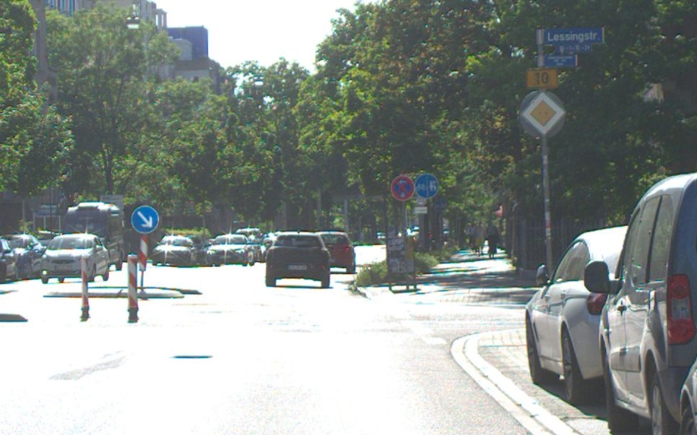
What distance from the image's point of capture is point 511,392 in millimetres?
22932

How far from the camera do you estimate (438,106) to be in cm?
7782

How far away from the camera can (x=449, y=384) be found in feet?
79.0

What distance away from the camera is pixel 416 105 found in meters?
72.6

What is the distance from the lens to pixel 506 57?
2548 inches

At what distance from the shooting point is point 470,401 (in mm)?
21638

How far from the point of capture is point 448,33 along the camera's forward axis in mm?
73313

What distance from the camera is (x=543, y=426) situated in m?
19.2

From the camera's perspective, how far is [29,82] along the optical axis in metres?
76.1
